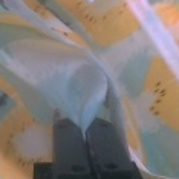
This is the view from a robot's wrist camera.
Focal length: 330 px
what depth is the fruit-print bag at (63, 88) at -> 5.4 in
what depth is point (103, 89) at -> 5.5 in
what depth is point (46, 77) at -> 5.5 in
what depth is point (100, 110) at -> 5.3 in
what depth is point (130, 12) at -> 7.3 in
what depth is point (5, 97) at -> 6.0 in
